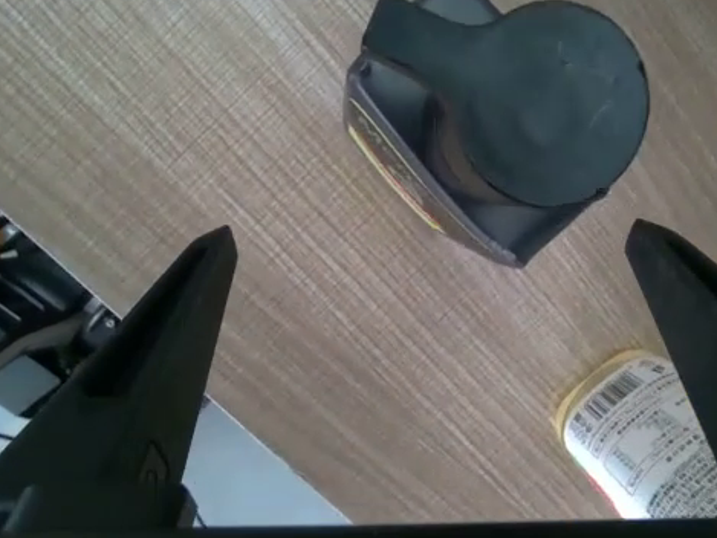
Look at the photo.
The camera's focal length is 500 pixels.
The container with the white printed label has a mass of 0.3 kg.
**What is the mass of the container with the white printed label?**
The container with the white printed label has a mass of 0.3 kg.

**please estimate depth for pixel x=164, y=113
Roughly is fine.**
201 mm

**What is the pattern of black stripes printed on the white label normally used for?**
scanning to identify the product

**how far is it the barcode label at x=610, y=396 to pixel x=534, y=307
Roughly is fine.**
49 mm

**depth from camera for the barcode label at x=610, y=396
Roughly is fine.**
206 mm

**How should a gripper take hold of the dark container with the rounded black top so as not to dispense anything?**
grip its sides, avoid pressing the top

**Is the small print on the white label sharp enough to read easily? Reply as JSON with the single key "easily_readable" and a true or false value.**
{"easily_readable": false}

